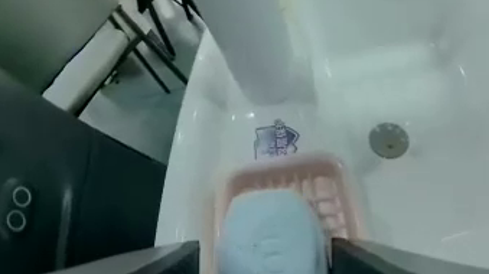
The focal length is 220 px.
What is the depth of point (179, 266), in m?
0.068
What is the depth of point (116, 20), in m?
0.627
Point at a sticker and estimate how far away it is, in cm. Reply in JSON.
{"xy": [276, 140], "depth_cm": 16.6}
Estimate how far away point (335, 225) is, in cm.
12.5
